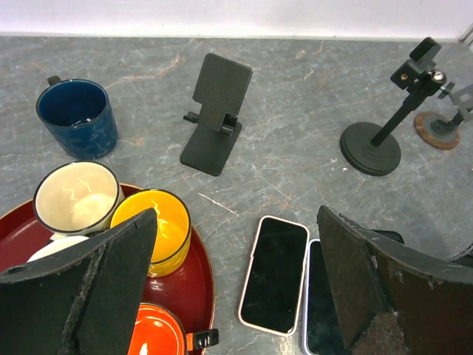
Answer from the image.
How far is it, along the gripper's heading, from the fingertips to the small black folding stand located at (224, 79)? Use a full sentence.
=> The fingertips would come level with the small black folding stand located at (224, 79) after a forward move of 10.7 inches.
How far off is the edge-on phone located at (270, 302) from whoever took this picture? Use a full sentence.
=> The z-distance from the camera to the edge-on phone located at (270, 302) is 14.5 inches.
Sideways adjustment for the small black folding stand located at (224, 79)? Use a full sentence.
=> With respect to the gripper tips, the lateral displacement of the small black folding stand located at (224, 79) is 0.8 inches left.
so is the edge-on phone located at (270, 302) left of the tool tip or what
=> no
